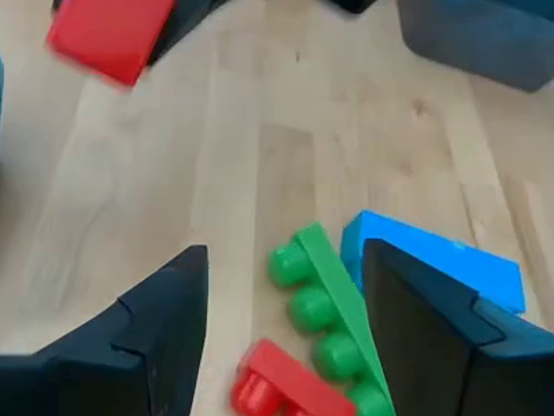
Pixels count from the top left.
To avoid crossing, the arm entering from the image's right edge should take which object, the green block at x=327, y=304 or the red block at x=117, y=3?
=> the green block
Placing cropped thumbnails of the green block at x=327, y=304 and the red block at x=117, y=3 side by side in their original left-to-right order, which would be at the left end, the green block at x=327, y=304 or the red block at x=117, y=3?
=> the red block
If your eyes travel down the frame, which of the green block at x=327, y=304 or the red block at x=117, y=3 is the final one they meet?
=> the green block
When rendering a z-buffer whose values increase with distance from the camera, which has the smaller value, the red block at x=117, y=3 or the green block at x=327, y=304?
=> the red block
If someone viewed this photo upside down, would the green block at x=327, y=304 look lower than the red block at x=117, y=3 to them?
=> no
